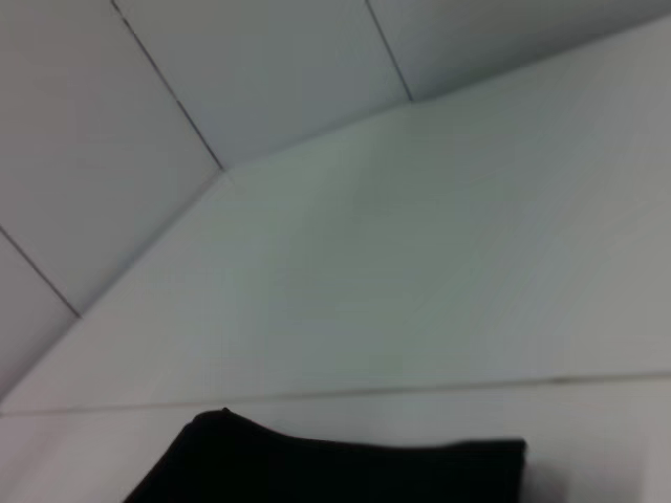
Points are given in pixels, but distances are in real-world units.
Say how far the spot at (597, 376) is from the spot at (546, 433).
about 47 mm
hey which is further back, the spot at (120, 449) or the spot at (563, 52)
the spot at (563, 52)
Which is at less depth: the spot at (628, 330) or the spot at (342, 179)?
the spot at (628, 330)
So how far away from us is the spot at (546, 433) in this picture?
about 355 mm
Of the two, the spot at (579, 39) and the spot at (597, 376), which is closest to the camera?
the spot at (597, 376)
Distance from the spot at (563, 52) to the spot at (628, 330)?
about 544 mm
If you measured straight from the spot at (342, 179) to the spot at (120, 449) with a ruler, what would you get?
about 432 mm
